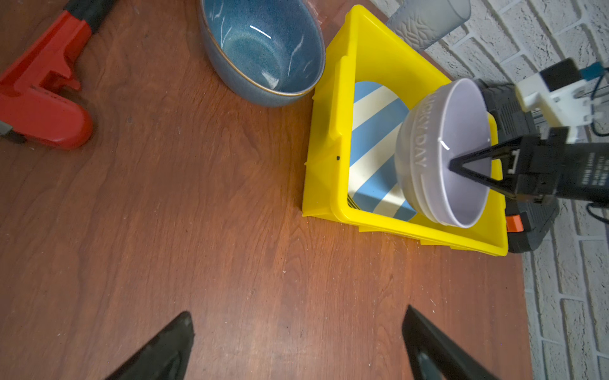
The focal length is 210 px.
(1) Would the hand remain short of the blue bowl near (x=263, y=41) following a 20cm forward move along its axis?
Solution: Yep
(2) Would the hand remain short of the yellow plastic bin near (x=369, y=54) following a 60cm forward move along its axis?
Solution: Nope
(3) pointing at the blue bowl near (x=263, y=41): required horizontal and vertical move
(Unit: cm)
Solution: Approximately 4.4cm left and 13.4cm up.
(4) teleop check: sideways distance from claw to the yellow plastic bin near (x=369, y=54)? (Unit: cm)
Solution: 10.2cm right.
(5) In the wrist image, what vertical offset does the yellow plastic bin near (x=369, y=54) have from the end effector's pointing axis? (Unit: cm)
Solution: Just 12.1cm up.
